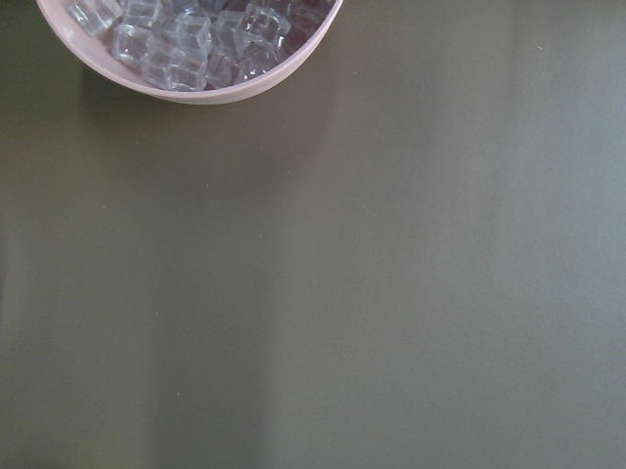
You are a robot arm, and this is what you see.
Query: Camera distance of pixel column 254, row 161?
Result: 35.7 centimetres, roughly.
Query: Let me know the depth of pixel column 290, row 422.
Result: 35.0 centimetres.
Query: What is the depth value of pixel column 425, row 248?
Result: Estimated at 35.3 centimetres.
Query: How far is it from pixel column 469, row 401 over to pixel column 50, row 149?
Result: About 38.3 centimetres apart.
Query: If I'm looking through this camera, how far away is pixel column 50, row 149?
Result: It's roughly 35.9 centimetres from the lens.
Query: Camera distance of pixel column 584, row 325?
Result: About 35.0 centimetres.
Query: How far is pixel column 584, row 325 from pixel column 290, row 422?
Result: The distance is about 24.0 centimetres.
